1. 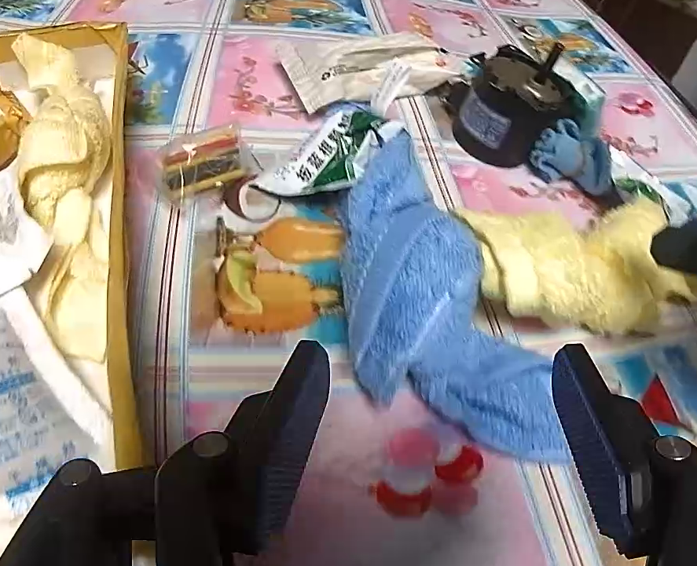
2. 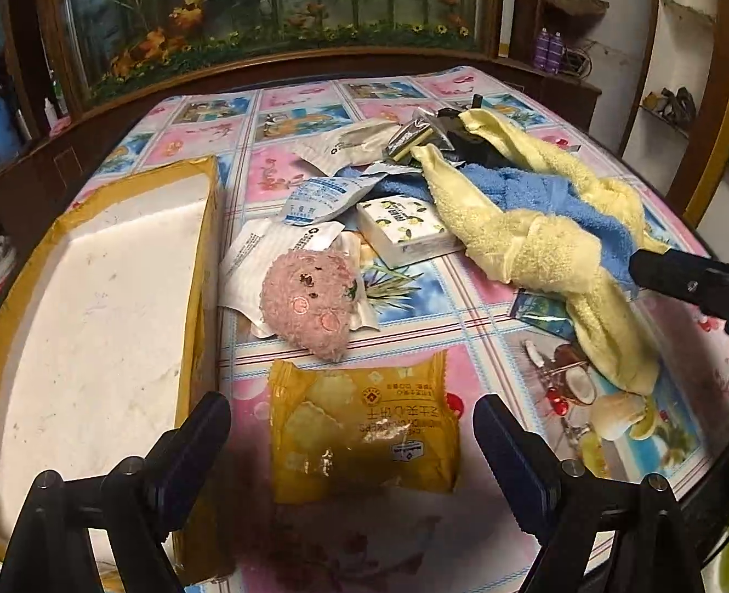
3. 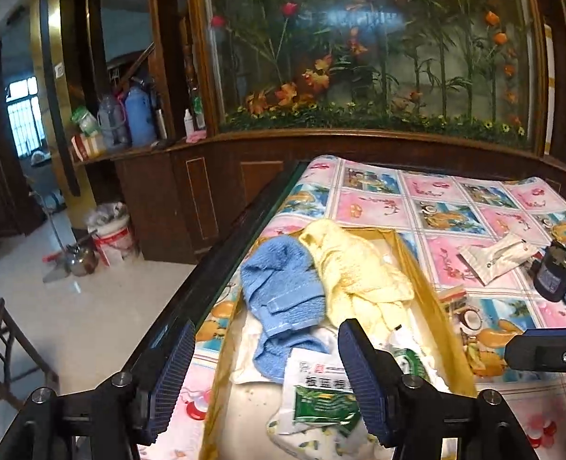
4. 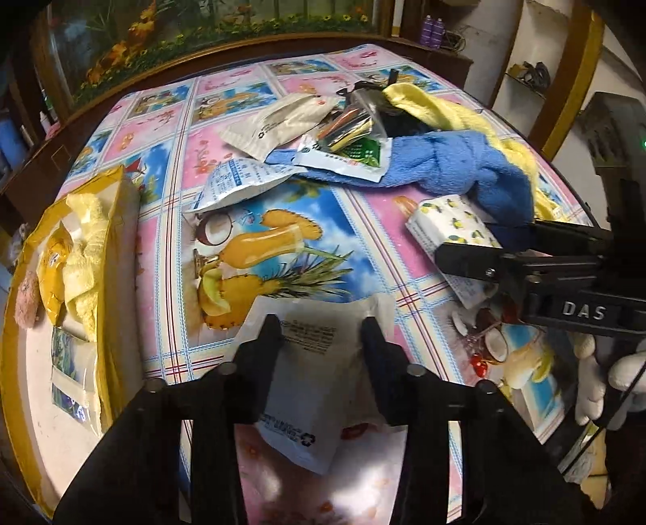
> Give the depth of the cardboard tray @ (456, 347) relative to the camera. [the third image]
0.187 m.
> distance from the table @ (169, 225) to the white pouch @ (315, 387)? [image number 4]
0.166 m.
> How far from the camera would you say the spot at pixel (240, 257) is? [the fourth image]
0.164 m.
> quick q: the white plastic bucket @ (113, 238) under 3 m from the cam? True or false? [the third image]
True.
